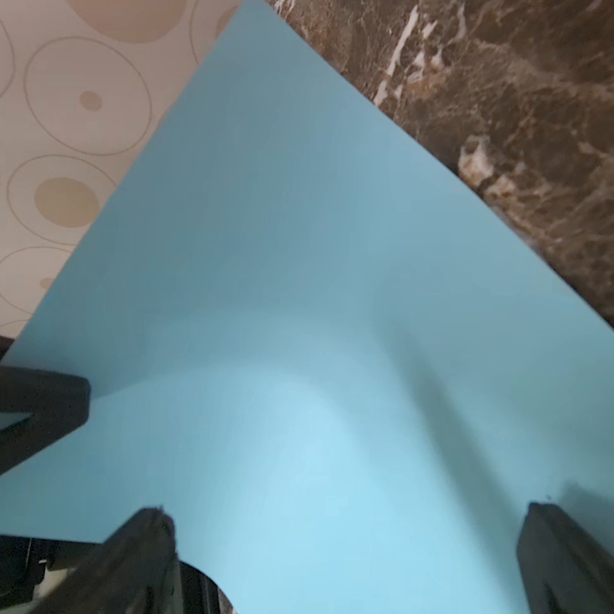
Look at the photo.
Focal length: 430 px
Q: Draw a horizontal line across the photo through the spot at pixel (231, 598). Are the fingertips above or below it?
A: above
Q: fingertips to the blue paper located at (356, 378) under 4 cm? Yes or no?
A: no
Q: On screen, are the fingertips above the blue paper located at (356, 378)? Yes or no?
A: no
